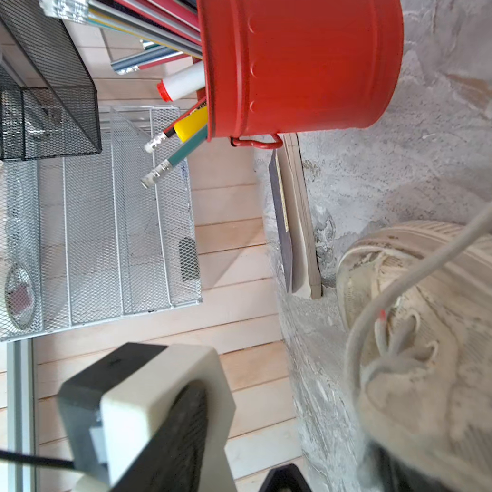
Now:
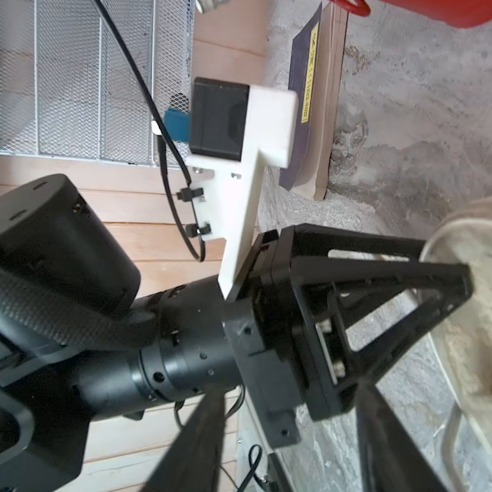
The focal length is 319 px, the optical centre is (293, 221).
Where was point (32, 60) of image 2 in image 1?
[66, 247]
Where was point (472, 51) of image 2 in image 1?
[377, 142]
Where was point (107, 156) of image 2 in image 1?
[131, 310]
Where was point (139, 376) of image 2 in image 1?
moved
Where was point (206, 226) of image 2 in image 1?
moved
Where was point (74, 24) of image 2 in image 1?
[97, 210]
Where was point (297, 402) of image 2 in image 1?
moved
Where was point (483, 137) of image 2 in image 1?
[407, 206]
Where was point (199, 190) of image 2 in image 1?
moved
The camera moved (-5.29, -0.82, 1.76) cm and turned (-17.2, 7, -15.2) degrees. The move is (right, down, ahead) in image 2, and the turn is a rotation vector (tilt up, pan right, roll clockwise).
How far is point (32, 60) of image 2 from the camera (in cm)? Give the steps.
In image 1: (66, 247)
Lens distortion: small, but non-square pixels can throw off triangulation
Depth by eye ≈ 41.4 cm
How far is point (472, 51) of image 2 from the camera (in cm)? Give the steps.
In image 1: (377, 142)
Lens distortion: small, but non-square pixels can throw off triangulation
Depth by eye ≈ 18.9 cm
